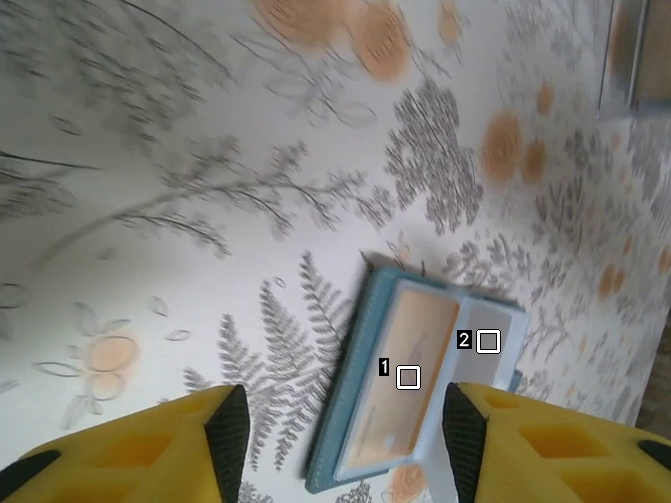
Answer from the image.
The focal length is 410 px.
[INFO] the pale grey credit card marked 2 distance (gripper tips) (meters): 0.184
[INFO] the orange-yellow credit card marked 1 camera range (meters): 0.199
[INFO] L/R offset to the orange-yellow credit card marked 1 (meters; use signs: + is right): 0.032
